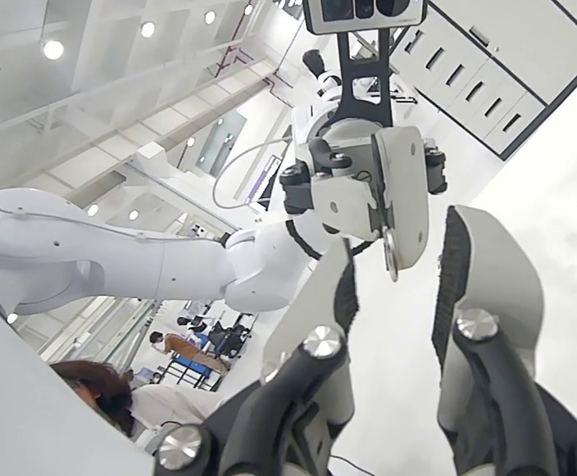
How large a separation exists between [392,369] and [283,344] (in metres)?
0.489

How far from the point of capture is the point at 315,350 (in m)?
0.087

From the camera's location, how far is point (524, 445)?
57mm

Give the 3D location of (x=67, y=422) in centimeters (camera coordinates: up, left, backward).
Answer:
(-16.3, 19.4, -37.8)

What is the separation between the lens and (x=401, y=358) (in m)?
0.526

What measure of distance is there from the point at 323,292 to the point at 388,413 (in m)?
0.445

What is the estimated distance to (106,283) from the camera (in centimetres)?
55.0

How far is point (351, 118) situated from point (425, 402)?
0.323 meters

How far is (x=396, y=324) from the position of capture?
0.609 m

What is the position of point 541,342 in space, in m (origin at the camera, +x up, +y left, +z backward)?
(-0.089, -0.216, -0.296)

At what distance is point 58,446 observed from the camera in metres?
0.356

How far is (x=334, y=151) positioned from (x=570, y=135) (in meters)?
0.386

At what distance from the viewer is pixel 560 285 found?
0.308 m

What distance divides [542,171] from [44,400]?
0.578 meters

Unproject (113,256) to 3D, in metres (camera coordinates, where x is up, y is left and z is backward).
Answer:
(-0.022, 0.215, -0.538)

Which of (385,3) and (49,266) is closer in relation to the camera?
(385,3)

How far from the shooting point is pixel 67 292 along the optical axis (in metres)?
0.536

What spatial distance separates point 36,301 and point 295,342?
0.520 m

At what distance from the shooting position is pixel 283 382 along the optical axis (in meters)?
0.082
